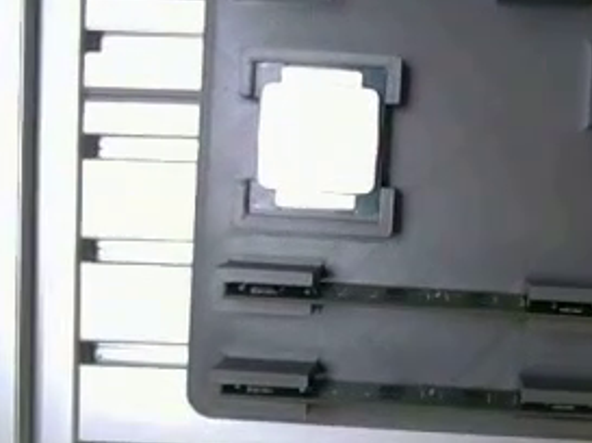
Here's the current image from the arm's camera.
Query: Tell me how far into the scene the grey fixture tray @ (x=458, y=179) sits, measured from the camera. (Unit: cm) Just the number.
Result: 31.0
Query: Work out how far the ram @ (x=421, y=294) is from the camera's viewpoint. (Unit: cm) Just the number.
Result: 31.1
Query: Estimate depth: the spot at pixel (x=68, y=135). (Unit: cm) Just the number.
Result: 34.7
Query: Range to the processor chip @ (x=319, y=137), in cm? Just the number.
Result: 30.6
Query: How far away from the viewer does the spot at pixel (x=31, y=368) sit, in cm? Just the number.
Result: 35.6
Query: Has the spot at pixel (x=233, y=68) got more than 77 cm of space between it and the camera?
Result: no
